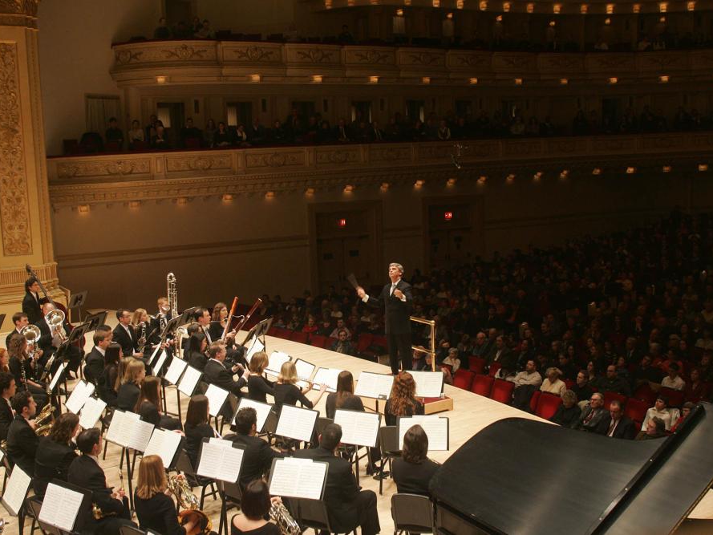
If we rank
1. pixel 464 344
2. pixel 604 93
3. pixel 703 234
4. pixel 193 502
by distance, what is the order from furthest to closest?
pixel 604 93 > pixel 703 234 > pixel 464 344 > pixel 193 502

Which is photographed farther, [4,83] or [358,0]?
[358,0]

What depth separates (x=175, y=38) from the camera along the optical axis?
19.1 m

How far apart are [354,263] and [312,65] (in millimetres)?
5672

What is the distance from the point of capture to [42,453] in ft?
21.5

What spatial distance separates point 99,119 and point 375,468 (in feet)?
44.0

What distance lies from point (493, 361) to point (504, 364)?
109 cm

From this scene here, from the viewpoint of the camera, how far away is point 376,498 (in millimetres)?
7288

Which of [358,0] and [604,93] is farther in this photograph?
[604,93]

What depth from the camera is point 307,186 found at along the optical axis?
20700 mm

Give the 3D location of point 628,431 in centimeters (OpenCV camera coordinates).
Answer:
(294, 178, 892)

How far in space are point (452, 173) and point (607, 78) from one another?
258 inches

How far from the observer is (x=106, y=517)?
6.08 metres

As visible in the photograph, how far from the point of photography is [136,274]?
1956cm

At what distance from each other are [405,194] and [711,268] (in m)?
8.53

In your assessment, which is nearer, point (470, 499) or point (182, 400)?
point (470, 499)

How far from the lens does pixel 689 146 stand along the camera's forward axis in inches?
1017

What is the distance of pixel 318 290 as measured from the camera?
74.5 feet

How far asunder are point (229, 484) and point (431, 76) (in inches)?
695

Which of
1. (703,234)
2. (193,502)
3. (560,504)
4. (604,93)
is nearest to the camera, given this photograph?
(560,504)

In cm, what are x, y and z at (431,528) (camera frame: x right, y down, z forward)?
(57, 198, 627)

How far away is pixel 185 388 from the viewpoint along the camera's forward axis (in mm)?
8470

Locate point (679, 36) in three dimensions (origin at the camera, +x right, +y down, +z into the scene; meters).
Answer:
(10.73, -7.67, 27.39)
